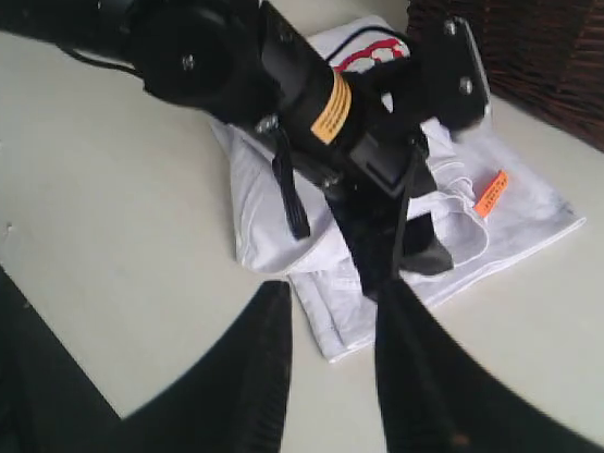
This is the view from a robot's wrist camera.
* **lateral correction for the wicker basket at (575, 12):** Right.
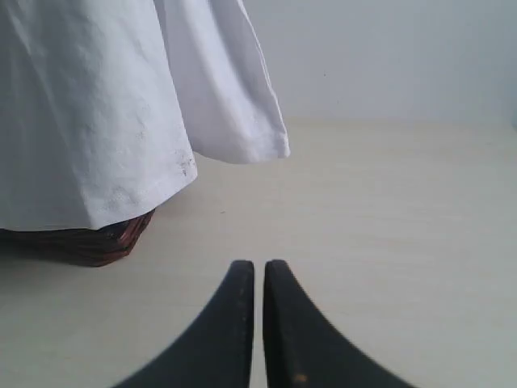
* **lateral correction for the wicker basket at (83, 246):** Left.
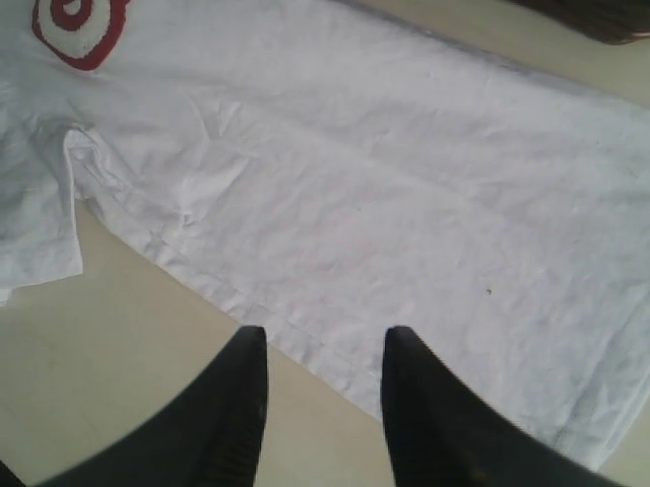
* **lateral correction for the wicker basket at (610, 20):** Right.
